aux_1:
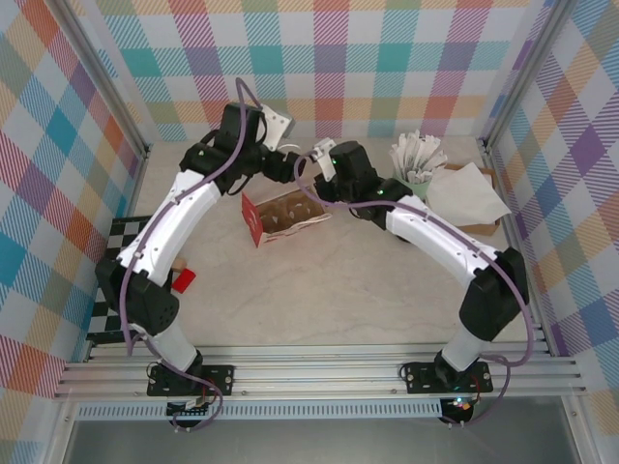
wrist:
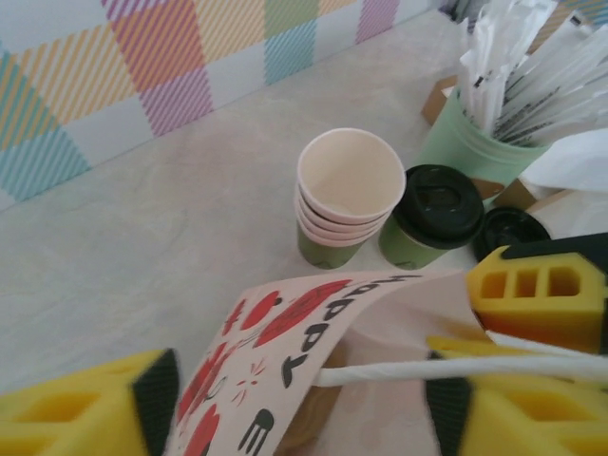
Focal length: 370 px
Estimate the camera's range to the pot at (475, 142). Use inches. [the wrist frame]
13.6 in
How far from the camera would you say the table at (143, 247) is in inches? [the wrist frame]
16.7 in
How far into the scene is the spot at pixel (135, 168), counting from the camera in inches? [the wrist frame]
18.5 in
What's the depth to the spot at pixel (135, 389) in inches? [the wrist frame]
2.9 in
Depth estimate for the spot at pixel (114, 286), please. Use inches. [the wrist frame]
15.8 in
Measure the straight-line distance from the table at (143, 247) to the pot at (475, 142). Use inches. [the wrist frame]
14.4 in
